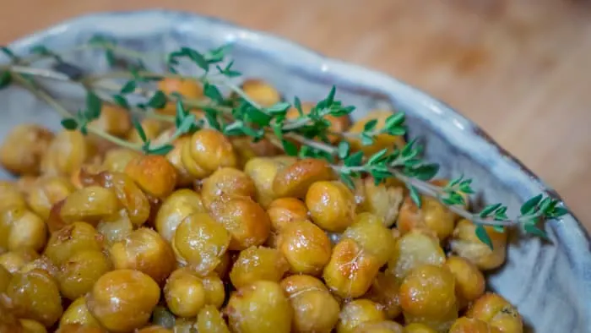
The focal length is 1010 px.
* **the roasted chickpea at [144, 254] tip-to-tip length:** 1 centimetre.
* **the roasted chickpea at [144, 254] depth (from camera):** 16 centimetres.
